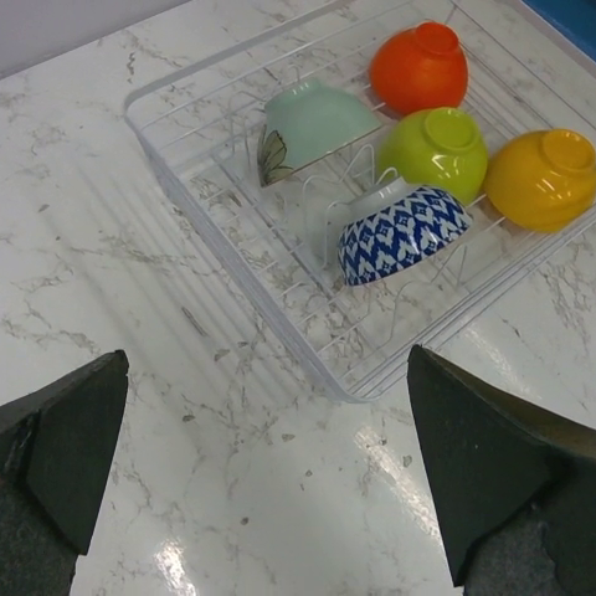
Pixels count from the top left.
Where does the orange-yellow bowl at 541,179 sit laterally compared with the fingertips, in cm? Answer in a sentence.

The sideways correction needed to align the end effector with the orange-yellow bowl at 541,179 is 25.6 centimetres to the right.

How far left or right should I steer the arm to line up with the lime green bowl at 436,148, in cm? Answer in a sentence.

With respect to the gripper tips, the lateral displacement of the lime green bowl at 436,148 is 15.3 centimetres to the right.

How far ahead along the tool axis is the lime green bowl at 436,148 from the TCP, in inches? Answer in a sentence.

The forward distance from the fingertips along the tool axis to the lime green bowl at 436,148 is 12.2 inches.

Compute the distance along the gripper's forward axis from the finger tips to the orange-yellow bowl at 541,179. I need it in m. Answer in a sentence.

The remaining forward travel before the fingers are even with the orange-yellow bowl at 541,179 is 0.294 metres.

